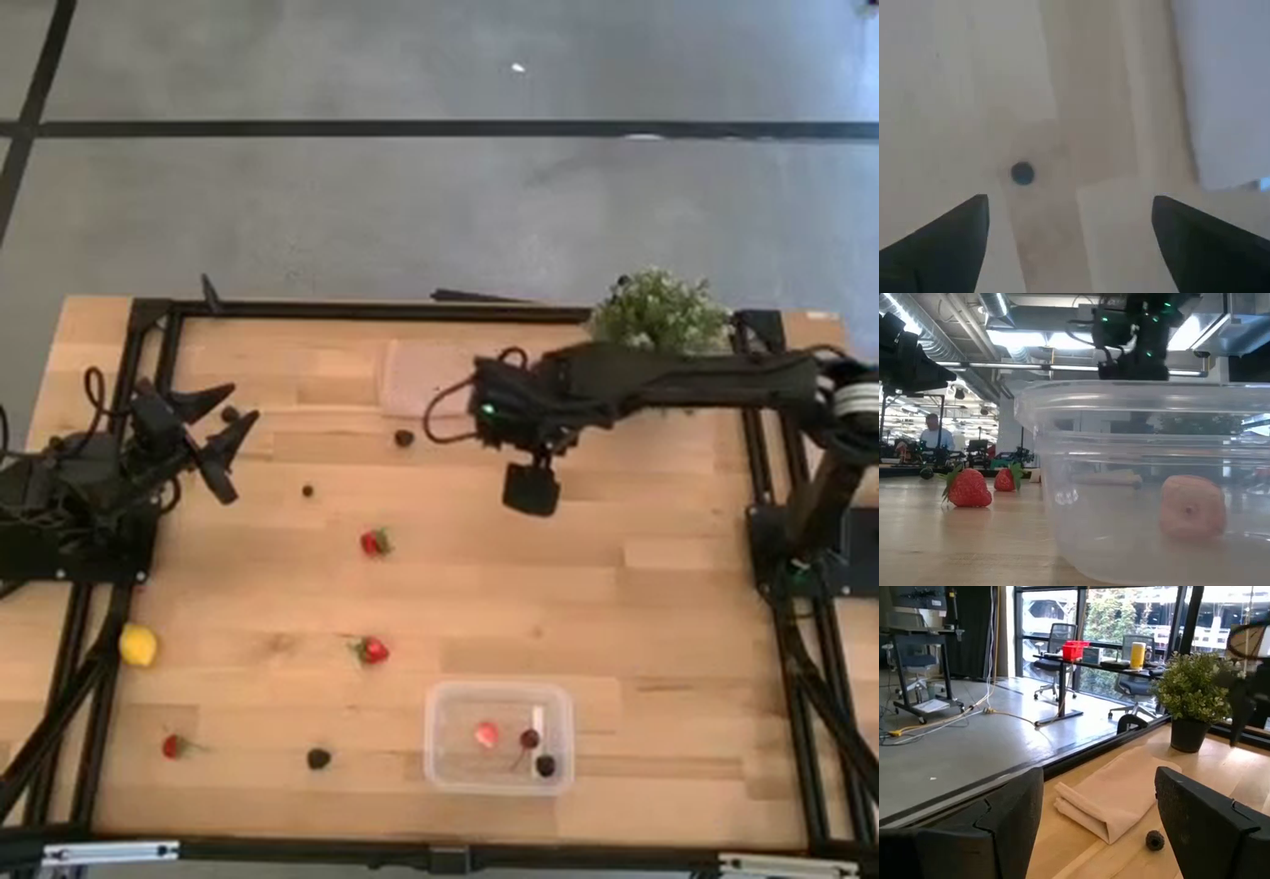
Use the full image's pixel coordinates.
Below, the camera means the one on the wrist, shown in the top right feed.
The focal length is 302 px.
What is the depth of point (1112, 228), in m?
0.215
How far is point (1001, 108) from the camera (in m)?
0.192
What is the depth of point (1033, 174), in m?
0.202
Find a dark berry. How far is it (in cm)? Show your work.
Position in the image: (1023, 173)
Endpoints: (1017, 163), (1028, 184)
Size in the image = √((1028 − 1017)² + (184 − 163)²) = 24 px
Physical size ≈ 1.6 cm
Distance = focal length × physical size / size in the image = 302 × 1.6 / 24 = 20.1 cm
